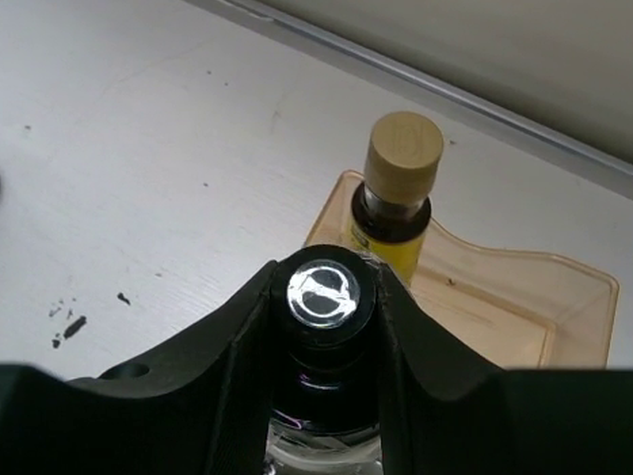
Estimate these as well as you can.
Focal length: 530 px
Next, the distance between the spot at (271, 193) and the spot at (288, 137). Measure in cm.
The real-world distance between the spot at (271, 193) and the spot at (288, 137) is approximately 4.9 cm.

Identify whichever of the spot at (271, 193) and the spot at (293, 349) lies farther from the camera.
Between the spot at (271, 193) and the spot at (293, 349), the one lying at greater depth is the spot at (271, 193).

Is it the spot at (532, 136) or the spot at (533, 213) that's closer to the camera?
Of the spot at (532, 136) and the spot at (533, 213), nearest the camera position is the spot at (533, 213).

Estimate the true distance between the spot at (546, 65) and the spot at (532, 136). Measure in cm.
In the real scene, the spot at (546, 65) and the spot at (532, 136) are separated by 5.9 cm, point to point.

